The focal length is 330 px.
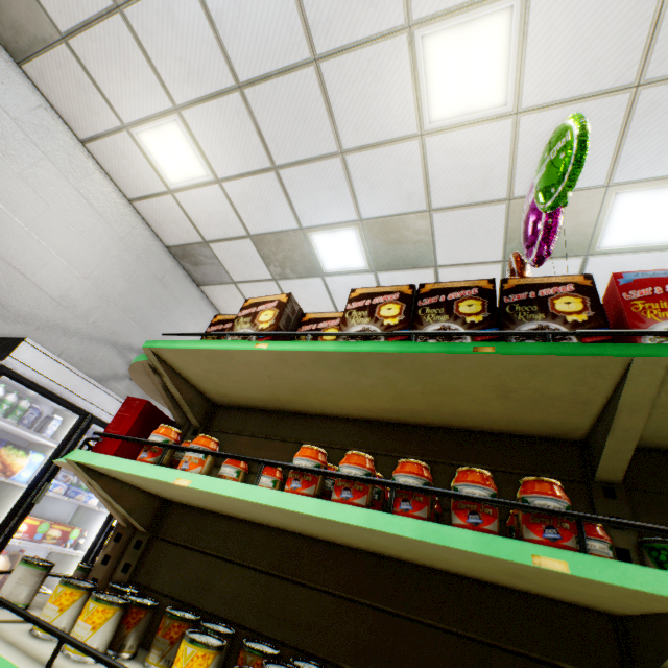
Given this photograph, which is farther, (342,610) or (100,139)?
(100,139)

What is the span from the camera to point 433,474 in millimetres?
1515

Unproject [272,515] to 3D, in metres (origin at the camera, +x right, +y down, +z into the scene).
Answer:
(-0.22, 0.65, 1.21)

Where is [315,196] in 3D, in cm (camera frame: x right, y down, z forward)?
(-24, -178, 434)

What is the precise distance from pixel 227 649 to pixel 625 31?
181 inches

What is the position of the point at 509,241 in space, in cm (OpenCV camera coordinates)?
(220, -115, 417)

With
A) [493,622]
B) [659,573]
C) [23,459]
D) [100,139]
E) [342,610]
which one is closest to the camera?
[659,573]

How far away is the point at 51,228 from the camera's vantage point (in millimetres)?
4246

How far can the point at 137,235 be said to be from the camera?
532 cm

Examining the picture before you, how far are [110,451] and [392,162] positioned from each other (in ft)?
12.2

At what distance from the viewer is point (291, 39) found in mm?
3109

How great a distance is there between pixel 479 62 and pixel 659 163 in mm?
1984

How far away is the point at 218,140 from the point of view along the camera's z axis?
13.3ft

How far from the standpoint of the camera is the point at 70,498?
3645 mm

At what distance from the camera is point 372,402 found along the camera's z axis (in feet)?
5.28

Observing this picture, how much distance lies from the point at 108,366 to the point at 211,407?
3.73 meters

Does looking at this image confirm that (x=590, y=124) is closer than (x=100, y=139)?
Yes

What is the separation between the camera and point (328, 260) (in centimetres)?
514

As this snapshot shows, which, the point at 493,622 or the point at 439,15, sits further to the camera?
the point at 439,15

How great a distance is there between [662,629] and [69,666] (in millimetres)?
1709

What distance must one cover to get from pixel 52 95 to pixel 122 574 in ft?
17.7

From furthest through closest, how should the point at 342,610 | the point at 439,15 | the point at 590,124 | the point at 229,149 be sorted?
the point at 229,149 → the point at 590,124 → the point at 439,15 → the point at 342,610

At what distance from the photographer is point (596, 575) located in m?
0.71
